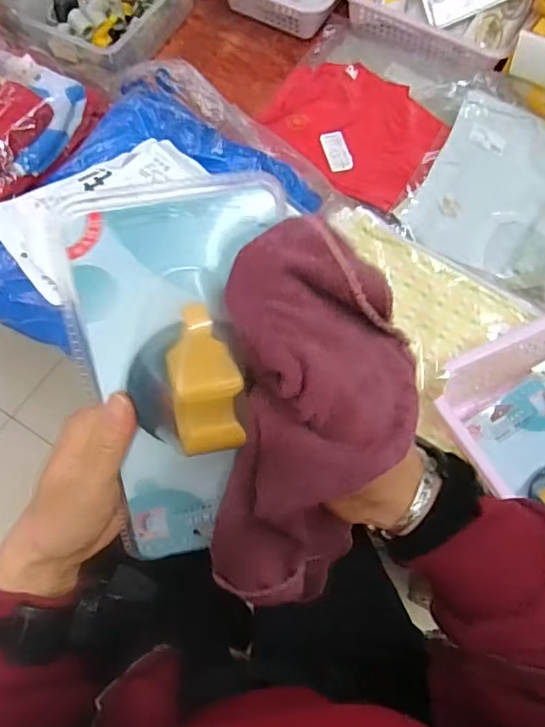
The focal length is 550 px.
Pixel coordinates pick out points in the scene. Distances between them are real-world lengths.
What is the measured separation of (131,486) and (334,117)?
2.484ft

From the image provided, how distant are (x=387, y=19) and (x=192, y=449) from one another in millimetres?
945

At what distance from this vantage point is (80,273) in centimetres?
24.5

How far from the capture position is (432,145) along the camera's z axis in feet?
2.858

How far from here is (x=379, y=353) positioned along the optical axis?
0.303 m

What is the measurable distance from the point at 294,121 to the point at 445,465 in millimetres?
721

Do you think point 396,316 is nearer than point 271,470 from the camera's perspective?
No

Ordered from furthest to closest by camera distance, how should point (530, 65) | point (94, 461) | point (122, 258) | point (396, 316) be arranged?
point (530, 65)
point (396, 316)
point (94, 461)
point (122, 258)

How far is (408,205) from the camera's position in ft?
2.707

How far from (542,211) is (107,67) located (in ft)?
2.283

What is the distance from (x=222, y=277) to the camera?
264 millimetres

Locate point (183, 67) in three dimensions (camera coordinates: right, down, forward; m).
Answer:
(-0.126, -0.409, 0.772)

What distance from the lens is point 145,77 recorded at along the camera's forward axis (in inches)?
30.56

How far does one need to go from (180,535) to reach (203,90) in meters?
0.665

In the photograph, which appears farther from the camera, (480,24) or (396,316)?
(480,24)

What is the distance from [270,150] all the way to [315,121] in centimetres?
16.4

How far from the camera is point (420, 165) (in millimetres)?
829

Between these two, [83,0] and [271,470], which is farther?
[83,0]

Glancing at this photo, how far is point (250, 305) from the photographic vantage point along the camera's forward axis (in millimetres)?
256

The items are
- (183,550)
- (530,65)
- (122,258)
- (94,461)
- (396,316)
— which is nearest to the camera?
(122,258)

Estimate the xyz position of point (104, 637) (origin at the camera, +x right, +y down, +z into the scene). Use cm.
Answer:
(-10.9, 17.7, 33.9)

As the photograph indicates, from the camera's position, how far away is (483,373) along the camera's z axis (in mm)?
652

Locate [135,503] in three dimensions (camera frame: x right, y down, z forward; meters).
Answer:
(-0.080, 0.083, 0.313)
